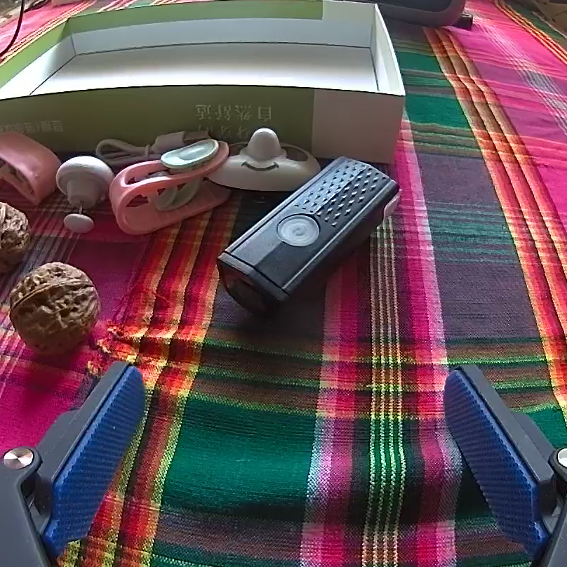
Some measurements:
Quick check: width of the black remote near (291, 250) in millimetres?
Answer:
27 millimeters
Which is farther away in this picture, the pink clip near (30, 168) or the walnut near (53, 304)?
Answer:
the pink clip
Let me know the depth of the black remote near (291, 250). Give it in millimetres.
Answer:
125 millimeters
